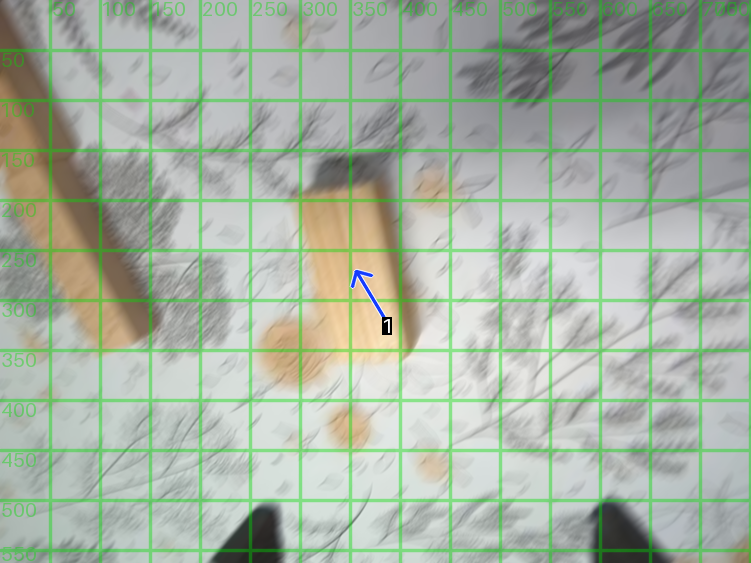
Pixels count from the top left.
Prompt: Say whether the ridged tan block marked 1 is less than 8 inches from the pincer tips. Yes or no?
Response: Yes.

